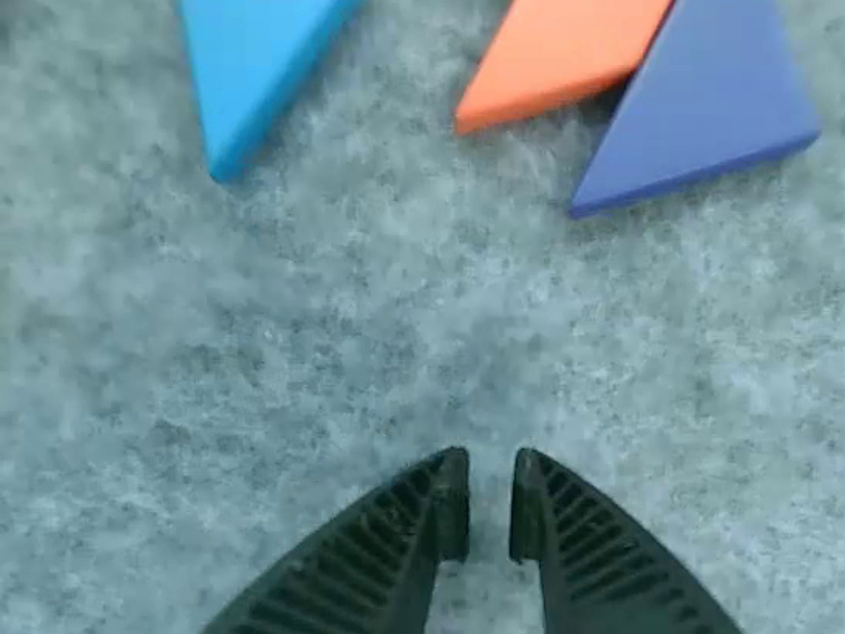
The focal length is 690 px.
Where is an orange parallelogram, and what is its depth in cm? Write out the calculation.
Pixel: (572, 34)
Edge pixels: (506, 14), (625, 77)
Apparent size = √((625 − 506)² + (77 − 14)²) = 135 px
Physical size ≈ 2.4 cm
Depth = focal length × physical size / apparent size = 690 × 2.4 / 135 = 12.3 cm
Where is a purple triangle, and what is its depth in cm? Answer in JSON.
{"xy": [703, 99], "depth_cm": 12.1}
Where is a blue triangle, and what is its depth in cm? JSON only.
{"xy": [263, 50], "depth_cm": 12.5}
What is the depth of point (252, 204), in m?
0.131
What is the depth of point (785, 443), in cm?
12.6
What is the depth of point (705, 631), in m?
0.083
